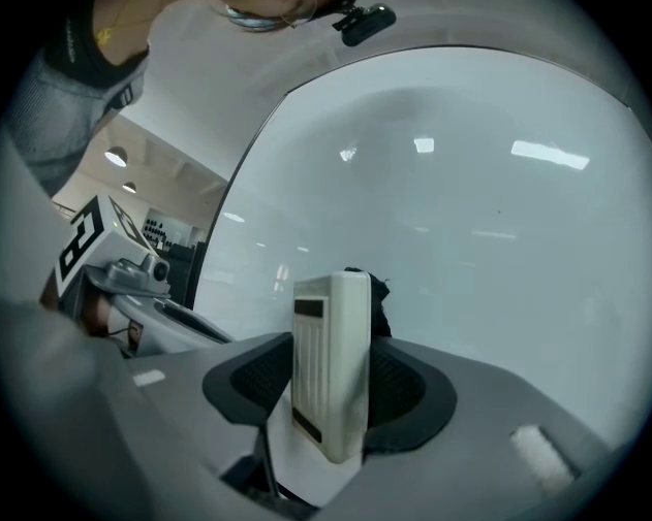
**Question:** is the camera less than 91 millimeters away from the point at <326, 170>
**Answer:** No.

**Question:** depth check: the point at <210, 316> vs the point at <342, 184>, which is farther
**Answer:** point at <210, 316>

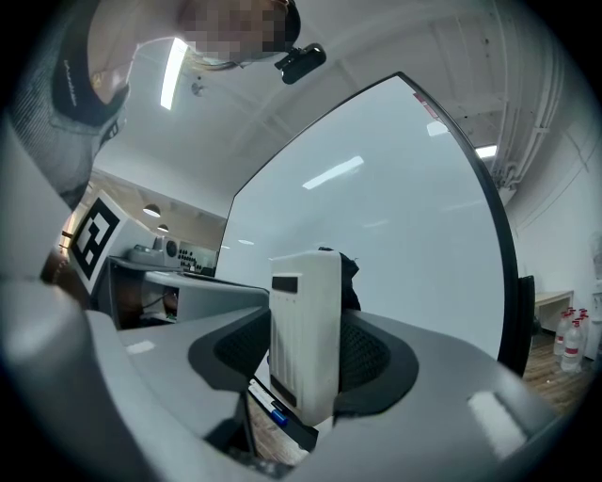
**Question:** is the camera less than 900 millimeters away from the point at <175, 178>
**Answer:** No.

